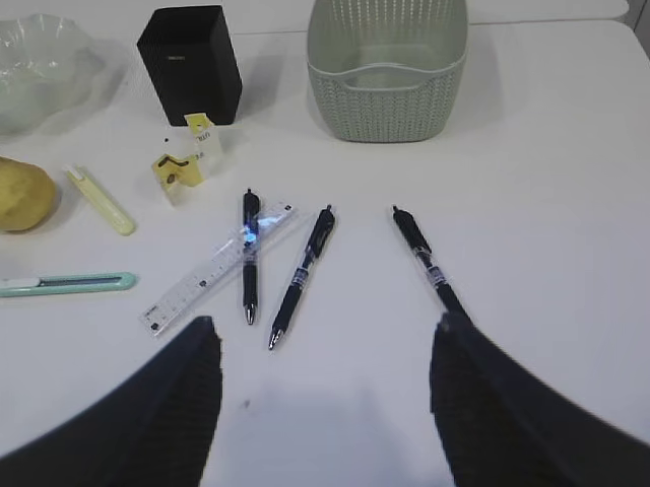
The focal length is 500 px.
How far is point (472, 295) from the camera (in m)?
0.398
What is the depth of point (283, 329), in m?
0.387
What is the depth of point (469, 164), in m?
0.487
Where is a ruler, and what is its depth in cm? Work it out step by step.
Position in the image: (206, 274)
Endpoints: (147, 326), (286, 204)
Size in the image = √((286 - 147)² + (326 - 204)²) = 185 px
True size ≈ 15.6 cm
Depth = focal length · true size / size in the image = 500 · 15.6 / 185 = 42.2 cm
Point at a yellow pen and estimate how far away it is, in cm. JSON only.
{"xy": [100, 200], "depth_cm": 49.4}
